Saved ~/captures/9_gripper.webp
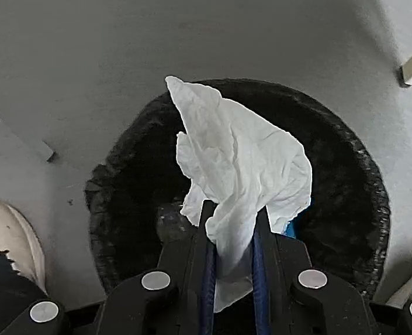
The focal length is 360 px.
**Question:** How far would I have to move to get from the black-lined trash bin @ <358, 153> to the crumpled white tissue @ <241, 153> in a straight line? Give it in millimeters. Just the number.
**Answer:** 230

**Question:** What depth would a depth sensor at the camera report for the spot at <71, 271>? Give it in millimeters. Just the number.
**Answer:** 511

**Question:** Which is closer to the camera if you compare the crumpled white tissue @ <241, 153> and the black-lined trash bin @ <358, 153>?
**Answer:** crumpled white tissue

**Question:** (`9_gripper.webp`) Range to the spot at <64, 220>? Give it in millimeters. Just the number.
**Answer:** 530

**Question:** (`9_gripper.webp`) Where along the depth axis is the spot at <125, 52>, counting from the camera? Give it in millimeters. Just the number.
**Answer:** 603

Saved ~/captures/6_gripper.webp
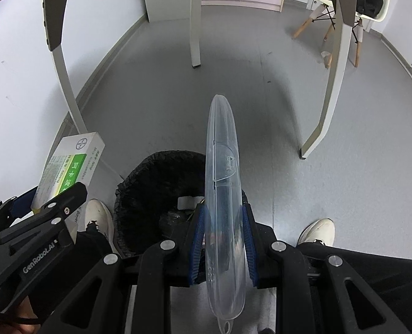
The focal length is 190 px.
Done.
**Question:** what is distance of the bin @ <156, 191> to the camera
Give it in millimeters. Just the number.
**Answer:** 448

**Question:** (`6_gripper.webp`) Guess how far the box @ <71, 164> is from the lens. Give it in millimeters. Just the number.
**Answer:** 145

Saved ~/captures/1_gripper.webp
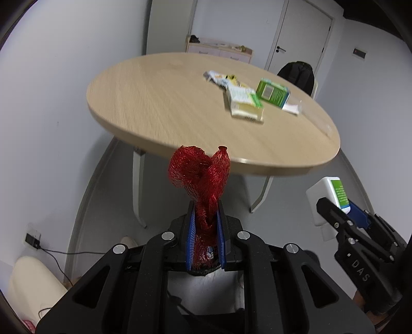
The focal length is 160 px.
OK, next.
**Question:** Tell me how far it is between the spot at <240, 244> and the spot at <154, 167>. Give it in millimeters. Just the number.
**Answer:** 1078

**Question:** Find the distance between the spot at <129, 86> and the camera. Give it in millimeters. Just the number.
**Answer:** 283

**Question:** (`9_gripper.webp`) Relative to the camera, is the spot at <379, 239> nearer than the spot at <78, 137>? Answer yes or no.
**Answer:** yes

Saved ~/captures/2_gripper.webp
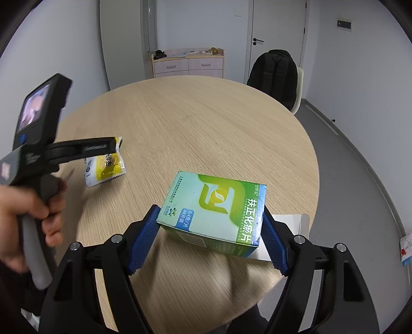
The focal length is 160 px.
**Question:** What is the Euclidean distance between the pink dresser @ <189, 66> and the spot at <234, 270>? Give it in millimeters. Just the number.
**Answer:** 1842

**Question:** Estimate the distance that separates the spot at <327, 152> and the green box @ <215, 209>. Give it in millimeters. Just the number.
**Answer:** 1891

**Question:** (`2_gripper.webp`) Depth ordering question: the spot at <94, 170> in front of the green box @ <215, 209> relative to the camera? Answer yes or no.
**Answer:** no

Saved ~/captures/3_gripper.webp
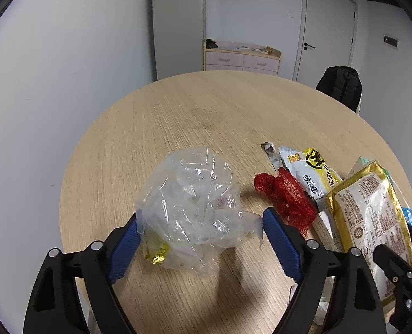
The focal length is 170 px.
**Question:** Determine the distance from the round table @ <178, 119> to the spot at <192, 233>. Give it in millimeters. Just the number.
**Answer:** 248

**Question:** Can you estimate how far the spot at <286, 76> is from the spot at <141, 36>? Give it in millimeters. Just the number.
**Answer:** 1931

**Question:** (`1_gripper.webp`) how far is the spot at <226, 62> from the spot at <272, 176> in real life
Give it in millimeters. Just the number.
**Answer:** 655

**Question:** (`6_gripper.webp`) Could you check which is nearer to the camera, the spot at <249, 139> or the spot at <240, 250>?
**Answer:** spot at <240, 250>

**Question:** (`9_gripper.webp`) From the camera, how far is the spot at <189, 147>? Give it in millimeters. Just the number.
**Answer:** 122

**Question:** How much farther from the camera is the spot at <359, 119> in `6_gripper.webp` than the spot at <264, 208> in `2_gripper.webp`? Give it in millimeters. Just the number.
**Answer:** 579

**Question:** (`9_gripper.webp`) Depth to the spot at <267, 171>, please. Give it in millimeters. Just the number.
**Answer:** 118

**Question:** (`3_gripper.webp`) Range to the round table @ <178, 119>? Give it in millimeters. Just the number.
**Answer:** 304

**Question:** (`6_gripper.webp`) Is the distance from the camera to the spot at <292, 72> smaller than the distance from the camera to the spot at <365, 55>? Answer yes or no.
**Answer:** yes

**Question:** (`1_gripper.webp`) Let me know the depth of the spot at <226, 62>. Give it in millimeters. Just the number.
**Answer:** 616

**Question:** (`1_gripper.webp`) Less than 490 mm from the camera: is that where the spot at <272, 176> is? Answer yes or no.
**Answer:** yes

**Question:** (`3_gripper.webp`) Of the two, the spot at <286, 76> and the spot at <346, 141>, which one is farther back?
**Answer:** spot at <286, 76>

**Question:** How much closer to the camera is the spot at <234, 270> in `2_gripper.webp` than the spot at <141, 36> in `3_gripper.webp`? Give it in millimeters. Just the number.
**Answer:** 779

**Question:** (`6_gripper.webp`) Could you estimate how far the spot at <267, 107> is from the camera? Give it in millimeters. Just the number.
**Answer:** 727

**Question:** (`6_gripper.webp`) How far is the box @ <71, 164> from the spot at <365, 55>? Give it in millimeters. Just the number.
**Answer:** 1965

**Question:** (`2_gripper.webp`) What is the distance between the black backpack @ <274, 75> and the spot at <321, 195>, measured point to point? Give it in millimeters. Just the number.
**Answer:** 985

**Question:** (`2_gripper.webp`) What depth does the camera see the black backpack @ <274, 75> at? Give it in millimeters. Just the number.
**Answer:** 834

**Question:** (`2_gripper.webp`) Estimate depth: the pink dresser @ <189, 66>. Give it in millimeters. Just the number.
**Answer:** 1486

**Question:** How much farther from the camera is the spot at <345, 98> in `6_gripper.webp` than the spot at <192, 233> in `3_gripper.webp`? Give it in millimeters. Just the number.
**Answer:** 647

